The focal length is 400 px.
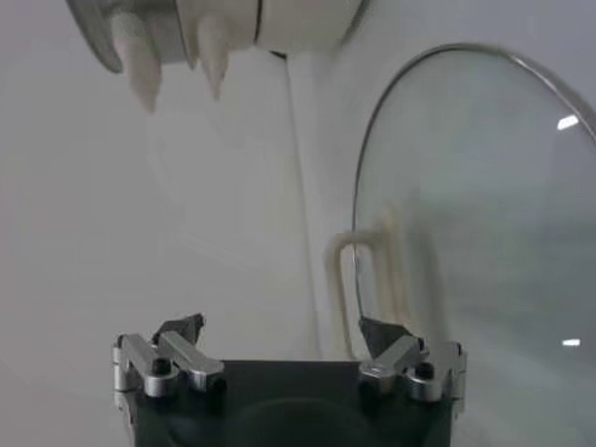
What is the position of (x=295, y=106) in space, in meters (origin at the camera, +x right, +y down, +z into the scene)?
(-0.005, -0.188, 0.650)

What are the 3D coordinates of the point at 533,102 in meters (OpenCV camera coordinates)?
(0.113, -0.058, 0.203)

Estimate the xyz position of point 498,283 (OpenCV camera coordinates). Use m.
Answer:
(0.115, 0.035, 0.239)

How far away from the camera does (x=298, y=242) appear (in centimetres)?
66.3

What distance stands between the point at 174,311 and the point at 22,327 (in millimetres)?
233

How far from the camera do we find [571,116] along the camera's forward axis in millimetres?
182

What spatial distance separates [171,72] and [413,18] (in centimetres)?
50.4

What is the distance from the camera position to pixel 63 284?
595 millimetres

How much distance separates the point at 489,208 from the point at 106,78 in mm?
628

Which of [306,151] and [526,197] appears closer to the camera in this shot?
[526,197]

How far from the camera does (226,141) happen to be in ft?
2.184

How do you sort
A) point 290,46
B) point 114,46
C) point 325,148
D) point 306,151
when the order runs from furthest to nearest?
point 306,151, point 325,148, point 290,46, point 114,46

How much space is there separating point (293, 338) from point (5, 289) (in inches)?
17.98

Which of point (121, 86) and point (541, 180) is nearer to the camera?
point (541, 180)

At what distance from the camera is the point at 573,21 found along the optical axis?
0.173 m

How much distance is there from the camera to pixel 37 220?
0.598 metres

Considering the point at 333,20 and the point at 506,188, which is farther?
the point at 333,20

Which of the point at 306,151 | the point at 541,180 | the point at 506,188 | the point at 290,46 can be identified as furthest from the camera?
the point at 306,151

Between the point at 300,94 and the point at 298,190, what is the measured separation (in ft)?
0.504

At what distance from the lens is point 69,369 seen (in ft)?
1.909

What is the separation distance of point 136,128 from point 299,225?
1.024 feet

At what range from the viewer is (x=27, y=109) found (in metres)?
0.613

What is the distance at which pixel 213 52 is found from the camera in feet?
0.938
